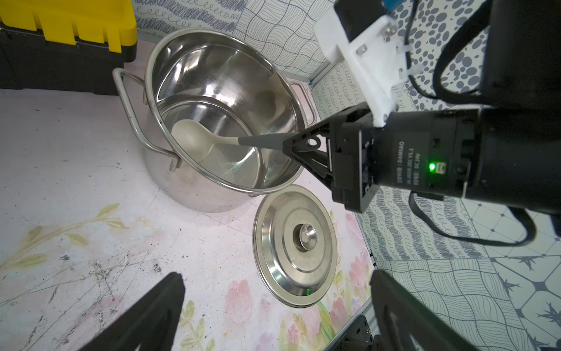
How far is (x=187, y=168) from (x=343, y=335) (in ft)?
1.649

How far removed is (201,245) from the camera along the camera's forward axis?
359mm

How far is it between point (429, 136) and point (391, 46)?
6.5cm

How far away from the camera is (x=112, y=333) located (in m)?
0.061

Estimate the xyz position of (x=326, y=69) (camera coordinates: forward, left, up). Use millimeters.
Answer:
(768, -197, 372)

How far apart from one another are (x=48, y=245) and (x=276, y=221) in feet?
1.171

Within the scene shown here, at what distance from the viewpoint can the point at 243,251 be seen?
400 mm

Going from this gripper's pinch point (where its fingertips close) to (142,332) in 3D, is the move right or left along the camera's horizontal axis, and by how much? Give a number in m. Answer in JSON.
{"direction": "left", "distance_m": 0.047}

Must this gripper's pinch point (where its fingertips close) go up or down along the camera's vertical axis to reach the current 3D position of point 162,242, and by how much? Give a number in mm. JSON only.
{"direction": "down", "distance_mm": 60}

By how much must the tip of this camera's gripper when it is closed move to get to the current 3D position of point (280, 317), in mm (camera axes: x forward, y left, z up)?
(303, -7, -228)

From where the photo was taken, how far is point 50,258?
0.251 metres

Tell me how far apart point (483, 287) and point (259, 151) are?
65.2 centimetres

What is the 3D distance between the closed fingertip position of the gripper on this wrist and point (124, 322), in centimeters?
5.9

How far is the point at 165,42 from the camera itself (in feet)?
0.837

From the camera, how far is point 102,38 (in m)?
0.238

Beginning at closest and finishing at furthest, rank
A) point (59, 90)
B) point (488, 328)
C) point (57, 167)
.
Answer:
point (57, 167) < point (59, 90) < point (488, 328)

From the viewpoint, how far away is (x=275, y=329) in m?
0.386

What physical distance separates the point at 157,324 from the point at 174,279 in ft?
0.052

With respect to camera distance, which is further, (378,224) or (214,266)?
(378,224)

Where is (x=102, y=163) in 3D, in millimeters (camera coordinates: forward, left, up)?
(314, 278, 11)

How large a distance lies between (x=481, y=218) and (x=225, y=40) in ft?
2.271

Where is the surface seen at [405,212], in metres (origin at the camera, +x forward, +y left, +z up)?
(0.616, -0.406, -0.122)

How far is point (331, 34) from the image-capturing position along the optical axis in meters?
0.145

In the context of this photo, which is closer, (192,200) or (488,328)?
(192,200)

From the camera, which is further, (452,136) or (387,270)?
(387,270)

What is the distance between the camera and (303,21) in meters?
0.563

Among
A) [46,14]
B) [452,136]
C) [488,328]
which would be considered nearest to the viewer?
[452,136]
